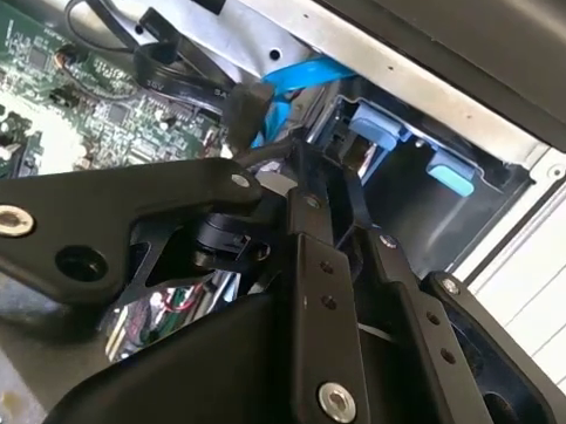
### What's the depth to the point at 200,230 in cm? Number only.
10.7

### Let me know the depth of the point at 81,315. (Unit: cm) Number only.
6.9

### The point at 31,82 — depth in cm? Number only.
31.1

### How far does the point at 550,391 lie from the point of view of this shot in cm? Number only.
9.2

